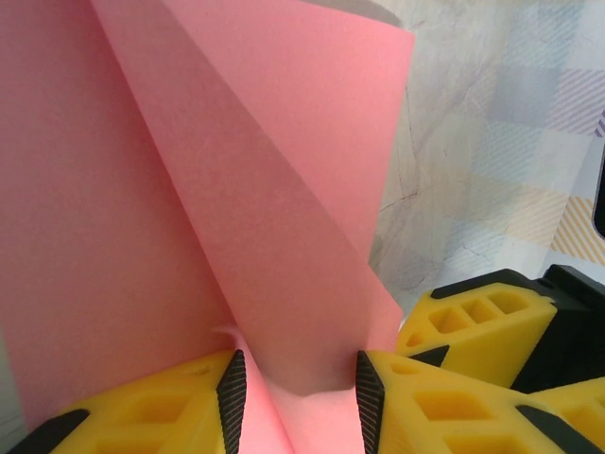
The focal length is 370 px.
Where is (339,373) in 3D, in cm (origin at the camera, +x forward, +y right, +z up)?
(10.7, 1.2, -4.2)

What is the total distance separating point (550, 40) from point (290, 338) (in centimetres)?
21.9

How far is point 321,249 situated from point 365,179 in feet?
0.101

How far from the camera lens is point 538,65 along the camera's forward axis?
0.658 feet

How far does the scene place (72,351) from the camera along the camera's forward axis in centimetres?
6.2

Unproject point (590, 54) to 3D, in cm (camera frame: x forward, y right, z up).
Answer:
(29.1, 23.2, 13.8)

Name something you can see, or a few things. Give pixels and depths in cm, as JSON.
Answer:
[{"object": "folded ridge", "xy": [302, 364], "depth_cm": 10.0}]

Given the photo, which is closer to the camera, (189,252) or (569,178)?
(189,252)

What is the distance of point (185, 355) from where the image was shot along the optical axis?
0.081m

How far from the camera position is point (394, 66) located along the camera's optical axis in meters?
0.102

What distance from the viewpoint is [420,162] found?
0.134 m

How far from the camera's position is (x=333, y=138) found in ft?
0.298

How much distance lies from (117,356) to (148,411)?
12mm

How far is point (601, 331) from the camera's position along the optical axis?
12.6cm

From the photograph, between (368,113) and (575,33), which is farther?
(575,33)

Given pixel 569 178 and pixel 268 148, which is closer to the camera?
pixel 268 148

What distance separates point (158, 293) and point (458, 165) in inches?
5.44

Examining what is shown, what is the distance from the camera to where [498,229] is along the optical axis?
25.7cm
